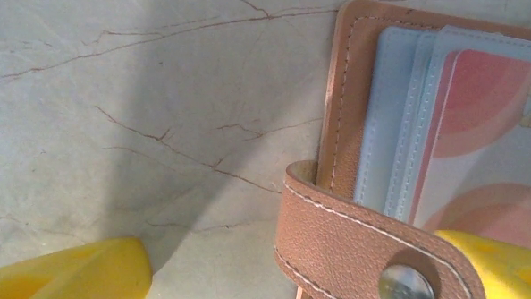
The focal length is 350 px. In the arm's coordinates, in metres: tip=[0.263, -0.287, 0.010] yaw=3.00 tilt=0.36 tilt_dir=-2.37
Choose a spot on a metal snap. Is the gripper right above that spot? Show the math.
Metal snap: pixel (406, 293)
Going straight down, the gripper lands at: (283, 250)
Offset right in the picture ≈ 0.013 m
Offset up in the picture ≈ 0.011 m (measured parallel to the ground, though from here the point appears below the landing spot)
Picture right, in the arm's axes = (cos(yaw), sin(yaw)) = (cos(3.00), sin(3.00)) = (-0.990, 0.141)
Picture up, in the arm's axes = (-sin(yaw), cos(yaw)) = (-0.141, -0.990)
Move = offset right · picture right + offset up · picture up = 0.013 · (-0.990, 0.141) + 0.011 · (-0.141, -0.990) = (-0.014, -0.009) m
Target = tip + move = (0.263, -0.287) + (-0.014, -0.009) = (0.249, -0.296) m
Length of the move = √((-0.014)² + (-0.009)²) = 0.017 m
Lined up (within 0.02 m)? 0.017 < 0.02, so yes
